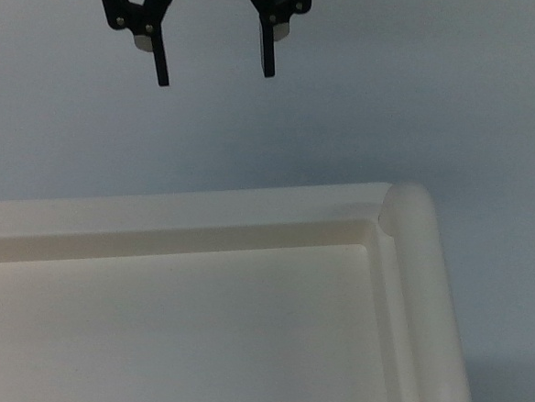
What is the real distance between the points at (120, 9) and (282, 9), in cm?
10.8
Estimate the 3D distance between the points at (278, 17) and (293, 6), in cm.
1.3
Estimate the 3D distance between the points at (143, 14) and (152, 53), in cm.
3.1
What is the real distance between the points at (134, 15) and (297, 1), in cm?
10.9
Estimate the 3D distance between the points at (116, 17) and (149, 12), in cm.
2.2
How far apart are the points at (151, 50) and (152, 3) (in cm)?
3.7
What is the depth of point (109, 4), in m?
0.531
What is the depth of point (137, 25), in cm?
54.3
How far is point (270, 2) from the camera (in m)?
0.542
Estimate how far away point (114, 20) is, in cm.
53.9
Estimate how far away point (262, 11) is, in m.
0.545
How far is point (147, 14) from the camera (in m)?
0.538
